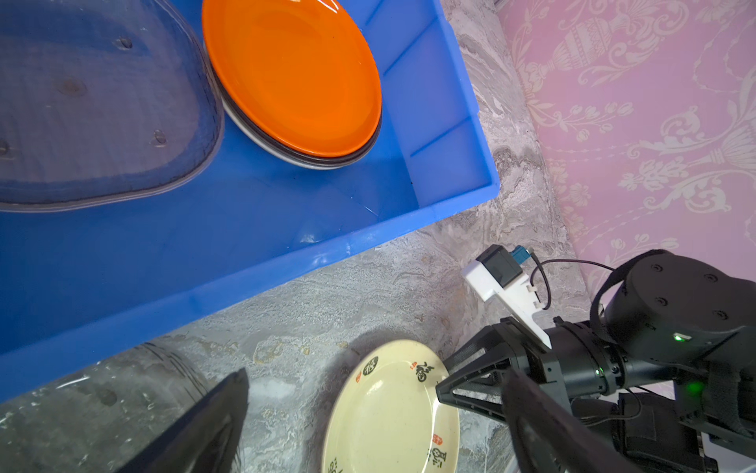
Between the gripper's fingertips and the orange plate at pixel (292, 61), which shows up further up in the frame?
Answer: The orange plate at pixel (292, 61) is further up in the frame.
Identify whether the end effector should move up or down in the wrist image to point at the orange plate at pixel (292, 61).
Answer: In the picture, up.
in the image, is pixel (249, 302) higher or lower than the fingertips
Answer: In the image, pixel (249, 302) appears higher than the fingertips.
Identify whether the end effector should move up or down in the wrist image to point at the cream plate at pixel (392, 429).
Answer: In the picture, down.
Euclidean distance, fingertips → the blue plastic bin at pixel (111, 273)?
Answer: 17 cm in a straight line.
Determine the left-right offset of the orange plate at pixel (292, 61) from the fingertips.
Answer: Something like 7 cm left.
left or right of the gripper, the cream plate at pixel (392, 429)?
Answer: Right, judging by the image.
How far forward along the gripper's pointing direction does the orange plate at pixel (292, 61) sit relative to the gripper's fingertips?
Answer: About 20 cm.
